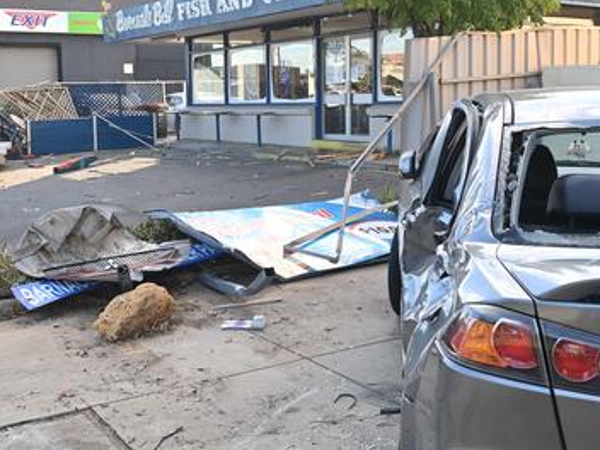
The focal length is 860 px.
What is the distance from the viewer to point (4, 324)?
21.1 feet

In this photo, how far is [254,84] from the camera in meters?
20.8

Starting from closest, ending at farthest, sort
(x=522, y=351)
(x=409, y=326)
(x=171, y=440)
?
(x=522, y=351) < (x=409, y=326) < (x=171, y=440)

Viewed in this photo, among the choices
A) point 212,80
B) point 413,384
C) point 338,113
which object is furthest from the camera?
point 212,80

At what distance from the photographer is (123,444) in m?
4.30

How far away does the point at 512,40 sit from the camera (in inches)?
456

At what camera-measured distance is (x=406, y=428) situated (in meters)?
2.67

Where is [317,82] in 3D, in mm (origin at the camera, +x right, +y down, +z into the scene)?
(379, -3038, 18247)

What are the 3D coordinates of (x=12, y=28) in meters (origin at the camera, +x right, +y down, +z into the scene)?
(-11.63, -7.97, 34.31)

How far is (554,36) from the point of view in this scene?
12278 mm

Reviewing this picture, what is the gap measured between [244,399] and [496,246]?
2.61 m

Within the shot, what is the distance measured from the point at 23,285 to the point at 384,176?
718 centimetres

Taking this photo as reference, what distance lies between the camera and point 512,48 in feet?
38.2

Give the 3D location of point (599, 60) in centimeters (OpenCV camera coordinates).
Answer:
(446, -245, 1285)

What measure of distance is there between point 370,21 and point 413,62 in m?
6.41

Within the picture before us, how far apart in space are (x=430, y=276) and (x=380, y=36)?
13824 mm

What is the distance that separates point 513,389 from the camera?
219 centimetres

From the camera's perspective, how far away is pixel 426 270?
3.56 metres

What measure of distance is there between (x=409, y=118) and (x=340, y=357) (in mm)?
6575

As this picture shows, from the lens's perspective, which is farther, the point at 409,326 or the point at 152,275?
the point at 152,275

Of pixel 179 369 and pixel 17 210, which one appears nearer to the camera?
pixel 179 369

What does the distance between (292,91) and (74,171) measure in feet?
17.1
